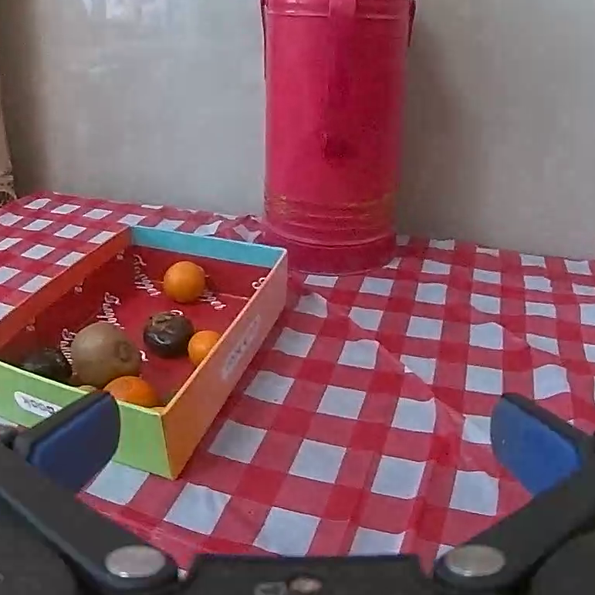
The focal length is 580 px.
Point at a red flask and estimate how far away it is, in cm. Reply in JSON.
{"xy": [336, 11], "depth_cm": 46.4}
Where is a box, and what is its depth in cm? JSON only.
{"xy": [113, 282], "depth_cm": 54.9}
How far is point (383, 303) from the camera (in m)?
0.57
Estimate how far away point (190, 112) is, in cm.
75.9
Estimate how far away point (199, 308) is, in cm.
54.3
